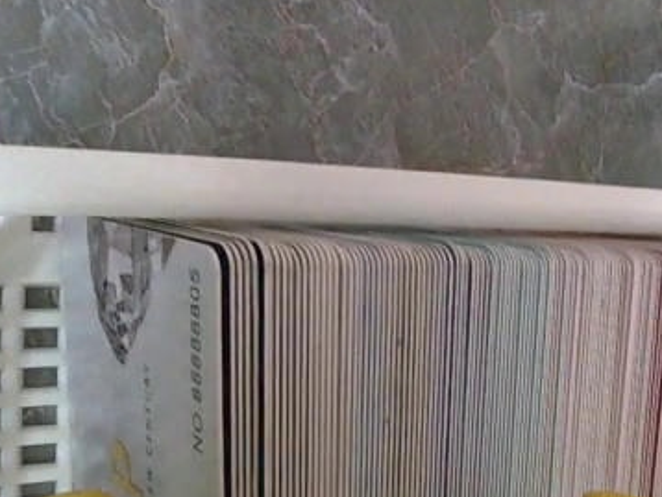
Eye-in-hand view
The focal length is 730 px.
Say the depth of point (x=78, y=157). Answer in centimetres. Roughly 9.3 cm.
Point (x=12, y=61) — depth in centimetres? Roughly 12.5 cm.
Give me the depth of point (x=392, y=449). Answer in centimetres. Roughly 10.2 cm.
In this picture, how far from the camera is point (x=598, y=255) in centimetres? Roughly 11.5 cm.
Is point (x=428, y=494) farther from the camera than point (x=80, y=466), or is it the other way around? Point (x=80, y=466).
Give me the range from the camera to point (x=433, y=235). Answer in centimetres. Roughly 11.3 cm.
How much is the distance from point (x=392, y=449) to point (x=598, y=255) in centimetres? Roughly 4.6 cm.
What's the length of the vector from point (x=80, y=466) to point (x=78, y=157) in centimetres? Roughly 6.6 cm.
